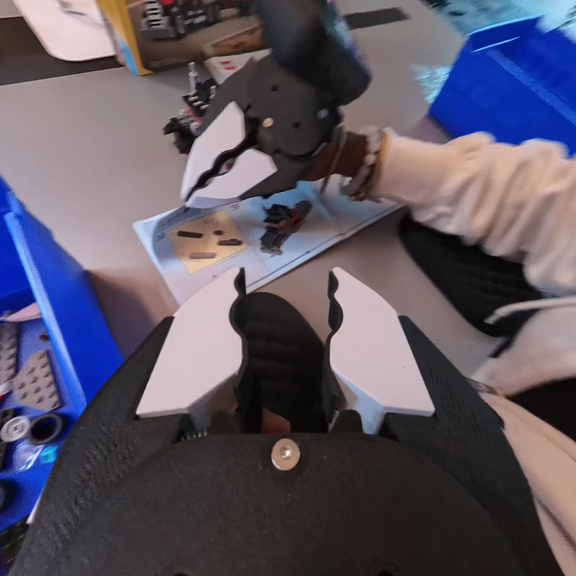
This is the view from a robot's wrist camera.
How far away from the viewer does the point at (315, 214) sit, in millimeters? 296 mm.
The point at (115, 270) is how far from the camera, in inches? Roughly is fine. 9 in.
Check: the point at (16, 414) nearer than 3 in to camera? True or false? False.
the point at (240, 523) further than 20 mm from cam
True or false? True.
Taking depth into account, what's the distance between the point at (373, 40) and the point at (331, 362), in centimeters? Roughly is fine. 66 cm.
